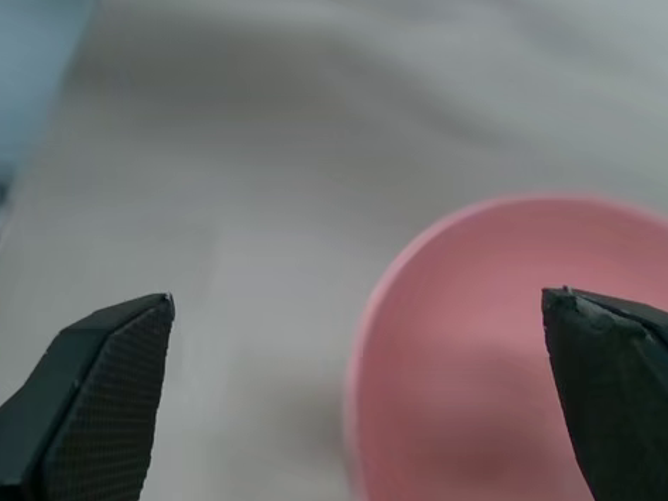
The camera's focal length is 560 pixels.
Which of the surface at x=100, y=17 and the surface at x=591, y=455 is at the greater distance from the camera?
(A) the surface at x=591, y=455 (B) the surface at x=100, y=17
B
How much distance separates the camera from the surface at x=10, y=243?
(A) 38.3cm (B) 18.7cm
B
Tell me which of the surface at x=486, y=26 and the surface at x=243, y=487 is more distant from the lens.
(A) the surface at x=243, y=487 (B) the surface at x=486, y=26
B
